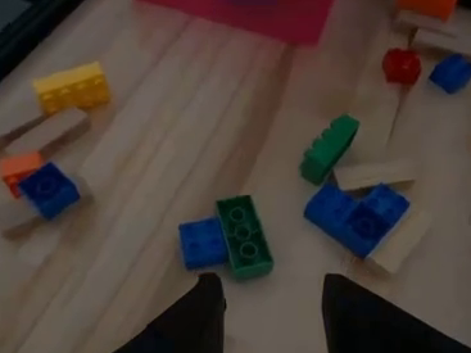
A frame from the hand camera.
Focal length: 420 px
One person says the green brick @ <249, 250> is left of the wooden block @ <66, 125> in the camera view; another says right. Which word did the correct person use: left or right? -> right
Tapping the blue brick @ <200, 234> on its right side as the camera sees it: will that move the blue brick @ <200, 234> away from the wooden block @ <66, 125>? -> no
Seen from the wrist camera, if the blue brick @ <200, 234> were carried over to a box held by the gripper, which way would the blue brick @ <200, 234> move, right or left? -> right
